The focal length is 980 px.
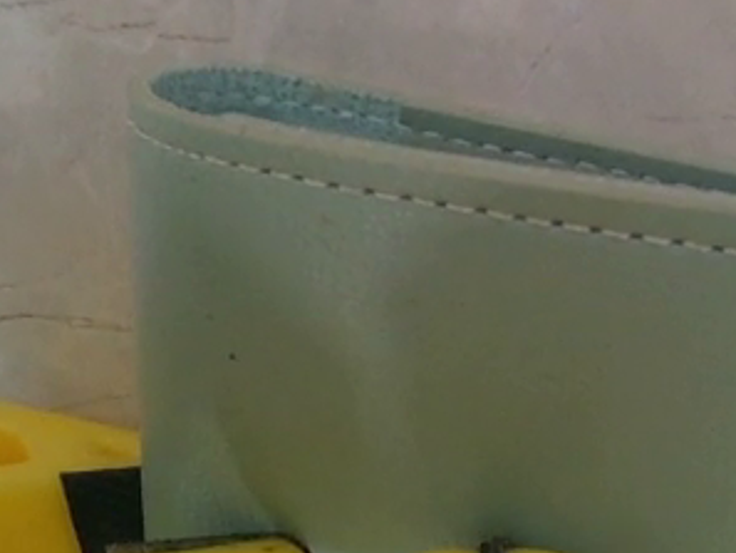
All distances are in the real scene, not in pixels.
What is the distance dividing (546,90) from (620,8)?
1.0 cm

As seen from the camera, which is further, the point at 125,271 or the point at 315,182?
the point at 125,271

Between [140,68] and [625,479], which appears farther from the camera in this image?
[140,68]

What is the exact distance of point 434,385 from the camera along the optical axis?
0.086 m

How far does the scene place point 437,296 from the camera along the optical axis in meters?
0.082

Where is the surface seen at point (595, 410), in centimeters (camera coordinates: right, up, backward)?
(1.9, -1.1, -8.1)

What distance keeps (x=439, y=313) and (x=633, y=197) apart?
20 millimetres

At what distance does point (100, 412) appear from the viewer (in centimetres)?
12.9

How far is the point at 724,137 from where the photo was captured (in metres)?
0.085

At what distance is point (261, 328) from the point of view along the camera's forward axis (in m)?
0.091

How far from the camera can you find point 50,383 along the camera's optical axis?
130 mm

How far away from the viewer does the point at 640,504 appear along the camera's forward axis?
0.274 ft

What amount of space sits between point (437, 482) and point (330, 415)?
12 millimetres

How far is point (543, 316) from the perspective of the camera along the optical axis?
0.079 metres

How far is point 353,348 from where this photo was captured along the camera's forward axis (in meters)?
0.088

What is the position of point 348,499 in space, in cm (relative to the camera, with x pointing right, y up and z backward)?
(-0.2, -2.2, -9.6)

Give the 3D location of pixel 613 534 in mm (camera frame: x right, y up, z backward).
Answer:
(22, -23, -86)

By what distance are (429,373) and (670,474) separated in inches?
0.88

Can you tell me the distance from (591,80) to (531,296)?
0.023 m

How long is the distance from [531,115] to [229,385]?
39 mm

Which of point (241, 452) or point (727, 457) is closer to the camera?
point (727, 457)
